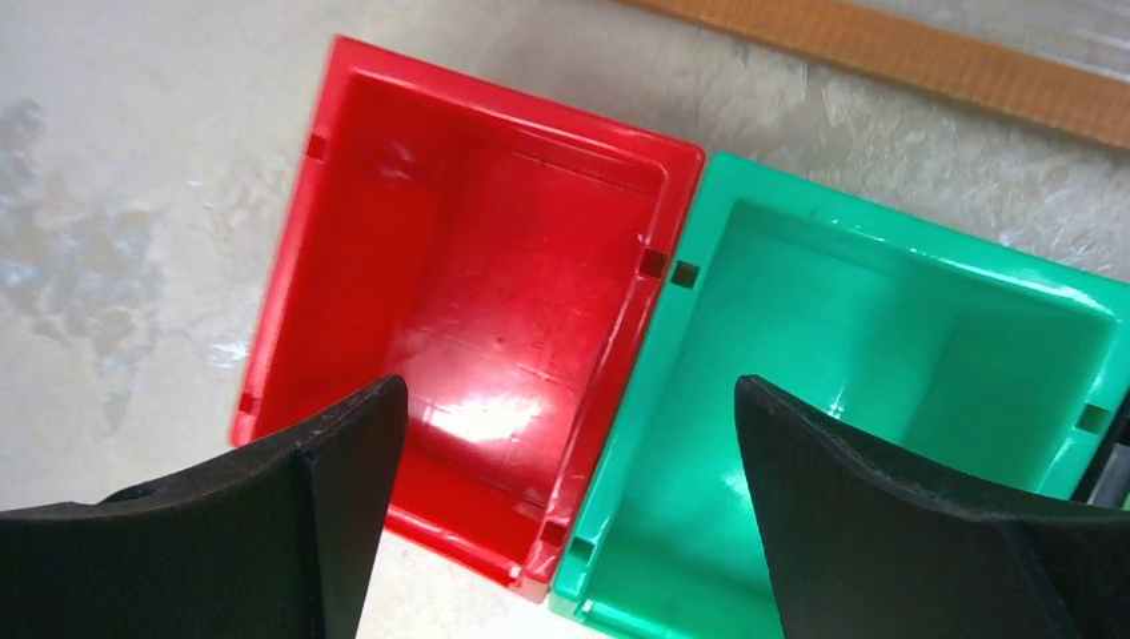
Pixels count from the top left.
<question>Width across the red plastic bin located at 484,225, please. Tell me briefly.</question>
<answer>118 mm or so.</answer>
